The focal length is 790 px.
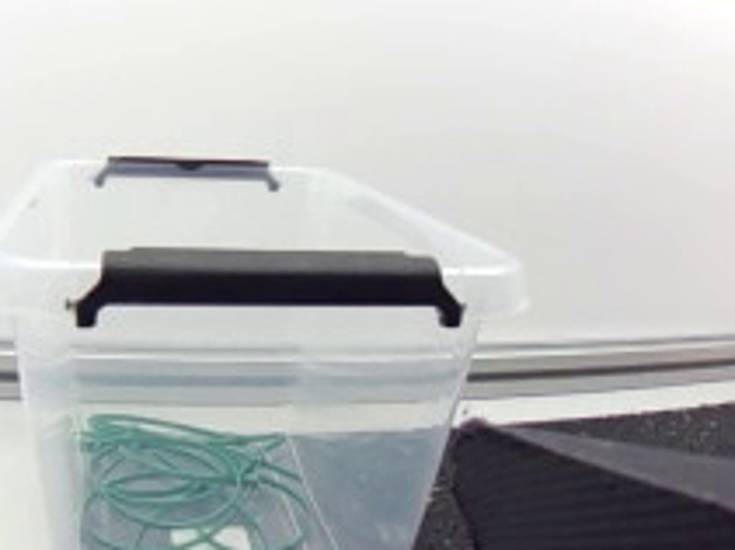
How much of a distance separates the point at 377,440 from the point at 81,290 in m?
0.121

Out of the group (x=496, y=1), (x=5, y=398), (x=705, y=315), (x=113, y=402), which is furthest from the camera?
(x=705, y=315)

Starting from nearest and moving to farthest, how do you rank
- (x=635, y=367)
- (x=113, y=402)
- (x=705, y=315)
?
(x=113, y=402) → (x=635, y=367) → (x=705, y=315)

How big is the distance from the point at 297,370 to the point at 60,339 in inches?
3.07

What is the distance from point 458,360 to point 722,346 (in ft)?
1.958

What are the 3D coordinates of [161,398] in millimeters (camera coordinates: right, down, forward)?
(-66, 41, 251)

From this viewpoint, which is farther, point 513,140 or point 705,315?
point 705,315

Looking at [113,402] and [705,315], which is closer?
[113,402]

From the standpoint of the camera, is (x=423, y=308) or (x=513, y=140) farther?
(x=513, y=140)

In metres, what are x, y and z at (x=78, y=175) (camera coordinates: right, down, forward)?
(-0.180, -0.062, 0.469)

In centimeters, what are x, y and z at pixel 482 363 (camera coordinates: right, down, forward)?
(10.0, 7.6, 67.6)

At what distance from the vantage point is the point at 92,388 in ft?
0.792

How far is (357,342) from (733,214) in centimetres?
65.2

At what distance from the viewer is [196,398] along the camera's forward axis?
0.254 meters

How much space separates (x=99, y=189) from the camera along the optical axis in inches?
18.70

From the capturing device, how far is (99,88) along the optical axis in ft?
1.852

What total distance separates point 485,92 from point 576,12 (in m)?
0.118

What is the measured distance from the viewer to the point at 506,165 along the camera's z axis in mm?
680

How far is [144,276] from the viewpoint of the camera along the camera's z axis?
8.70 inches

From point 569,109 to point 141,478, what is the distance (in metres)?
0.544

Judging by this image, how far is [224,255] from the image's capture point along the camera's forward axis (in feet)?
0.778

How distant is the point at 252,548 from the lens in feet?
0.942

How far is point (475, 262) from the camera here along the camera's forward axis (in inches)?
11.67
